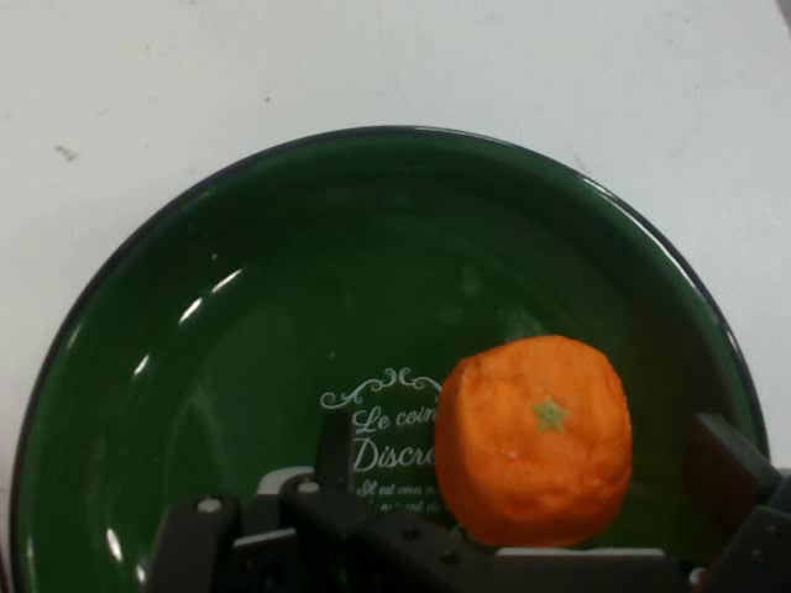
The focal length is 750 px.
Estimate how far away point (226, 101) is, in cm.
30.4
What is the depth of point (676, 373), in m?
0.24
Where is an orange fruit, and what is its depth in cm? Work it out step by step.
Pixel: (534, 437)
Opposite edges: (435, 441), (632, 441)
Apparent size = 632 − 435 = 197 px
Actual size ≈ 5.9 cm
Depth = focal length × actual size ÷ apparent size = 750 × 5.9 ÷ 197 = 22.5 cm
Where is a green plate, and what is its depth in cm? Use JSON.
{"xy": [247, 372], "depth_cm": 26.3}
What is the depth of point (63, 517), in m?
0.23
